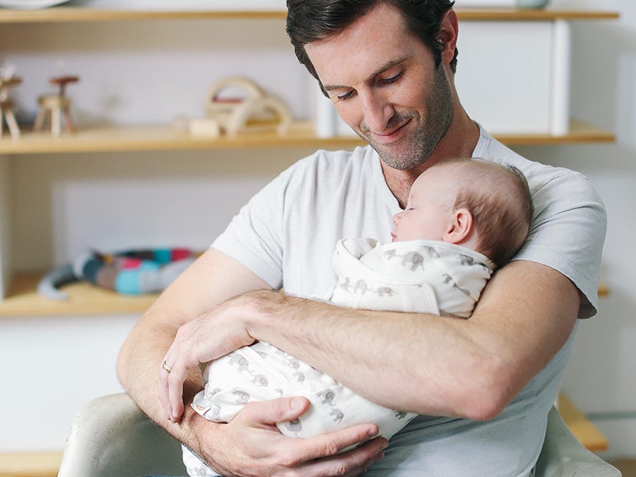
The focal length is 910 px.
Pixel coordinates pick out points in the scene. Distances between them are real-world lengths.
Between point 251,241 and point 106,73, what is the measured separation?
135 cm

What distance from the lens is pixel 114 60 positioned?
2.80m

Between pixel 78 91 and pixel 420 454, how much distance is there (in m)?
1.87

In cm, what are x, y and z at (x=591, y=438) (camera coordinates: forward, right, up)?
(271, 82, -60)

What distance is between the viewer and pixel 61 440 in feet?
9.18

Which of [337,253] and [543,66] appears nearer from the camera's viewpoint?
[337,253]

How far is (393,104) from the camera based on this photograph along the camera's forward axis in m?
1.48

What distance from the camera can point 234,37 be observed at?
9.20 ft

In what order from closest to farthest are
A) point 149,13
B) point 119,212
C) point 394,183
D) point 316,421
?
1. point 316,421
2. point 394,183
3. point 149,13
4. point 119,212

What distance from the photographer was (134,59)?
280 cm

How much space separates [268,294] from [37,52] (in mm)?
1775

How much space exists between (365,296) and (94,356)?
5.47 feet

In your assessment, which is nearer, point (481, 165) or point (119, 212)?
point (481, 165)

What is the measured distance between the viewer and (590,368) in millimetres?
3061

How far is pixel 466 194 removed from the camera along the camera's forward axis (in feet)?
4.19

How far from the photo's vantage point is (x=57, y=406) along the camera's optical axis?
9.04 feet

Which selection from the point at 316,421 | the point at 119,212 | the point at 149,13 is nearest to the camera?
the point at 316,421

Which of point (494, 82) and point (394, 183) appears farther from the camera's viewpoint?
point (494, 82)

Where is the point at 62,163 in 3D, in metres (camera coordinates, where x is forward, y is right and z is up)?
(2.85, -0.80, 0.24)

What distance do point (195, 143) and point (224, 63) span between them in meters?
0.41

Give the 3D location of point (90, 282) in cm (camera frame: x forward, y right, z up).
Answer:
(277, -70, -13)

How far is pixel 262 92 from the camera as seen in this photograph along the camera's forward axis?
111 inches

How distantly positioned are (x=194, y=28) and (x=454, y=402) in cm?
196
